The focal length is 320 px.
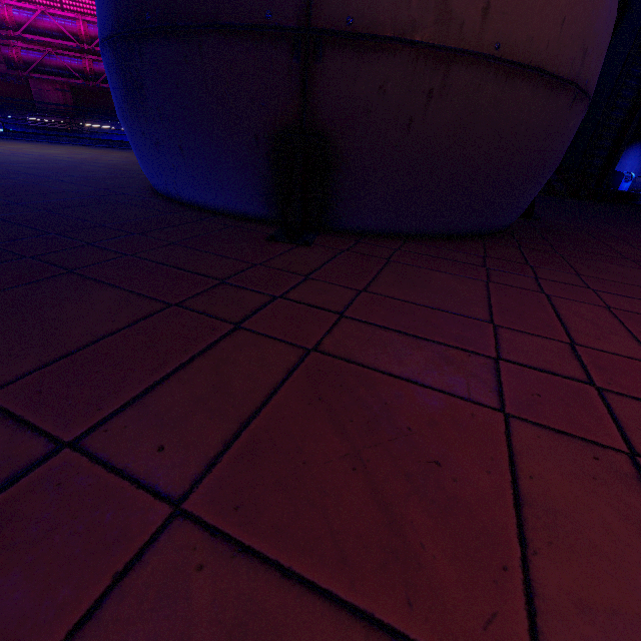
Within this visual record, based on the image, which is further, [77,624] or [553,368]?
[553,368]

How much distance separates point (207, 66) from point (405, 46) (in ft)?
5.96

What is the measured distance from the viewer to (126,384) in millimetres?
1265

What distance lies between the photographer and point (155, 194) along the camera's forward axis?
4777 millimetres

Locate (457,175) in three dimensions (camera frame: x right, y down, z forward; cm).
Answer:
(149, -158, 350)

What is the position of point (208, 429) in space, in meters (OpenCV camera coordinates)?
(-0.39, 0.38, 1.11)

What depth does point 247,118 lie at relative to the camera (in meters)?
3.16

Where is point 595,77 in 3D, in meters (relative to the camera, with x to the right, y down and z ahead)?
(3.28, -2.90, 3.82)

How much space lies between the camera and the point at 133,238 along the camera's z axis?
112 inches

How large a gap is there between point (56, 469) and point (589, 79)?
18.8 feet

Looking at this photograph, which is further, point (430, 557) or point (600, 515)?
point (600, 515)

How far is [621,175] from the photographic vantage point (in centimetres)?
1466

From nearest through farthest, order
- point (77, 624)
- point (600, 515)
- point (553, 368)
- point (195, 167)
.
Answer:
1. point (77, 624)
2. point (600, 515)
3. point (553, 368)
4. point (195, 167)

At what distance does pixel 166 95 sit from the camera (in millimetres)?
3393

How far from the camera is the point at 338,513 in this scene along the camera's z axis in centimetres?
90

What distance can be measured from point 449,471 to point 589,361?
1309 millimetres

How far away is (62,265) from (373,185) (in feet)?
9.31

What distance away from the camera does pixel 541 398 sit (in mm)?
1444

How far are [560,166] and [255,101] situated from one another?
1659cm

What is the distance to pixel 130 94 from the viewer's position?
12.4 ft

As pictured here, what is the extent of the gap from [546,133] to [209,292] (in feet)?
13.6

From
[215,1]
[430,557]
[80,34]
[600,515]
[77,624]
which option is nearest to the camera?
[77,624]

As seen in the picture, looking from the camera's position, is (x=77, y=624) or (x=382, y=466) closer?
(x=77, y=624)
